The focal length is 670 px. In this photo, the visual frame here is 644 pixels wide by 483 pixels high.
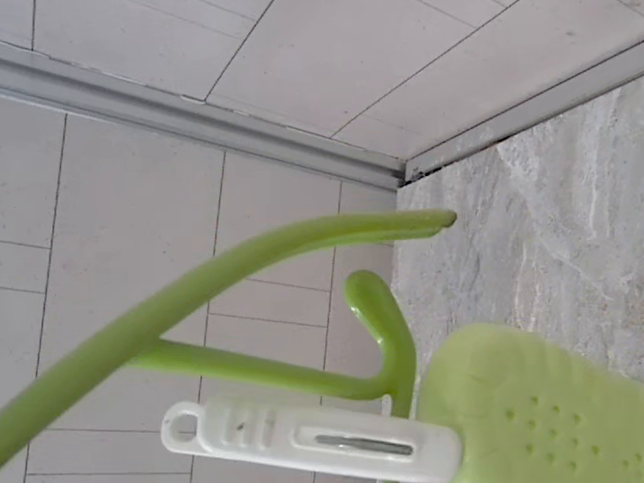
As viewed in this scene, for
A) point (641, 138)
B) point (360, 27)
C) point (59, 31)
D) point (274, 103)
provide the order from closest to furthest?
point (641, 138)
point (360, 27)
point (59, 31)
point (274, 103)

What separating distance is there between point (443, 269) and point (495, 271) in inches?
3.60

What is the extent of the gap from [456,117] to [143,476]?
0.44 metres

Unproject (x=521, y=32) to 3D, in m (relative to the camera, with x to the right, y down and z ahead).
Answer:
(0.140, -0.138, 0.473)

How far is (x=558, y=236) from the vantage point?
1.594ft

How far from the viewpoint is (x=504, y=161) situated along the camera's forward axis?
1.883 feet

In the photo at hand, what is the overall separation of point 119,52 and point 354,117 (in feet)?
0.64

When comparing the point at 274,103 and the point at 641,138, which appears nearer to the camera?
the point at 641,138

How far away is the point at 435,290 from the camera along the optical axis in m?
0.66

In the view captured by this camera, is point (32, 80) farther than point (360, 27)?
Yes

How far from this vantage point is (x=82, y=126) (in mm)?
734

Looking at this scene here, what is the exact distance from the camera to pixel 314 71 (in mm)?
621

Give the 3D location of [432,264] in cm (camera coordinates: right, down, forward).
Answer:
(11.0, 2.2, 67.3)

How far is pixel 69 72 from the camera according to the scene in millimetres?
711

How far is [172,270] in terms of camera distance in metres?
0.74

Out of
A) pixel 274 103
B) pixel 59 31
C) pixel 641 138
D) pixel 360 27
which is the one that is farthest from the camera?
pixel 274 103

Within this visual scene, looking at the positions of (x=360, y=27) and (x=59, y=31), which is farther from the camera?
(x=59, y=31)

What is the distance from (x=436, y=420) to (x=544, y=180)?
391 mm

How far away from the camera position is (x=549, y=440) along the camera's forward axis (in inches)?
6.14

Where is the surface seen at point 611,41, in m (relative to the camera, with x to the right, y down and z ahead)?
(0.200, -0.133, 0.451)

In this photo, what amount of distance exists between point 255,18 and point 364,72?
0.09 meters

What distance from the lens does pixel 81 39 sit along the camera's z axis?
0.65 meters

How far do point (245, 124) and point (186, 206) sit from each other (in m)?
0.10
